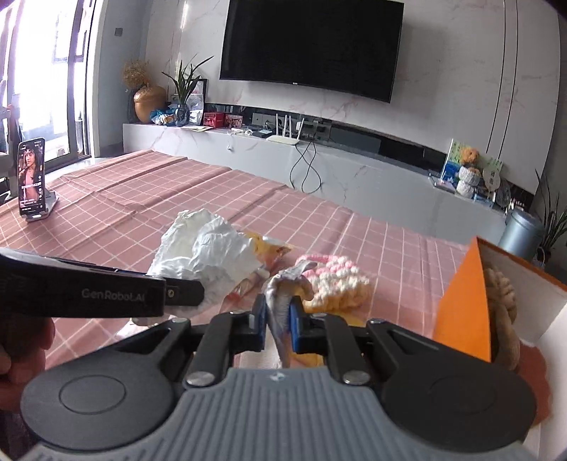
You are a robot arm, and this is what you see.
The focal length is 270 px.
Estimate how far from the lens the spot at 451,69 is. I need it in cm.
107.1 cm
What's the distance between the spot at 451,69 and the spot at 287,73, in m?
1.023 m
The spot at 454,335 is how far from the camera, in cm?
19.7 cm
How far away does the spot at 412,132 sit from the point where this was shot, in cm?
137.4 cm
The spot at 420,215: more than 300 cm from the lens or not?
no
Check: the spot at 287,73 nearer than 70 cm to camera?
no
